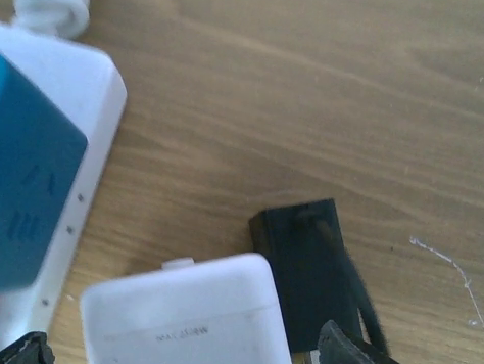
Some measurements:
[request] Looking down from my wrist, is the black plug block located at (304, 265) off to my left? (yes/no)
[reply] no
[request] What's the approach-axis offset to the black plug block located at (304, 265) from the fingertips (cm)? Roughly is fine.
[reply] approximately 4 cm
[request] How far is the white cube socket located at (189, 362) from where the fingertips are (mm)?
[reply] approximately 13 mm
